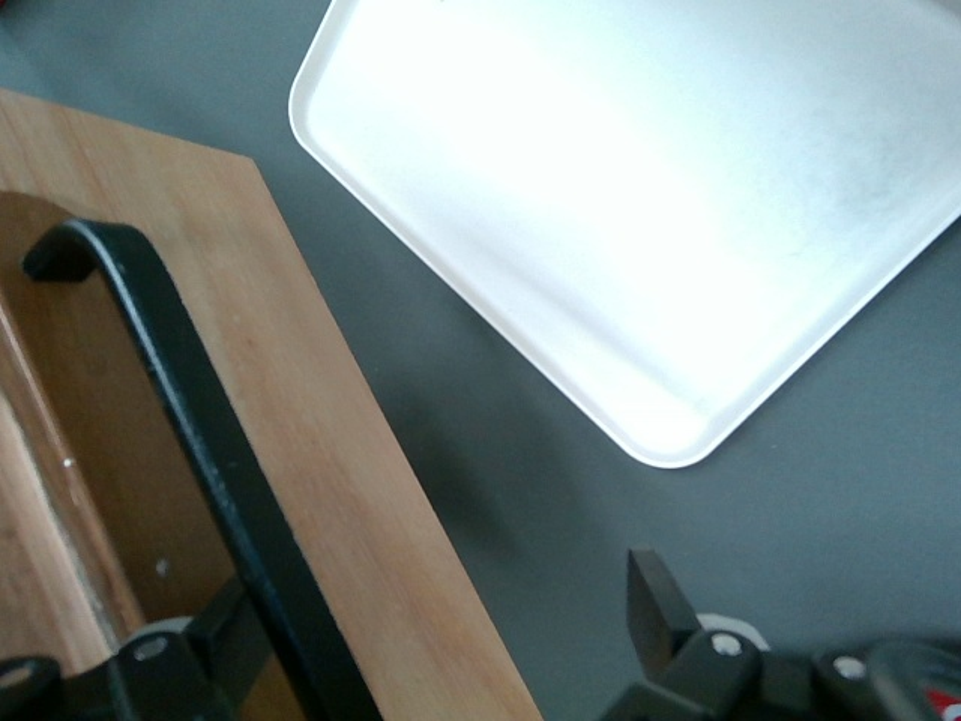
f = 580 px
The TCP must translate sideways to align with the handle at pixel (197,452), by 0.05 m to the left.
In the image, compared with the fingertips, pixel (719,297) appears higher.
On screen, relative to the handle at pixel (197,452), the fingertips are lower.
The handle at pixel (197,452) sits 0.12 m from the camera.
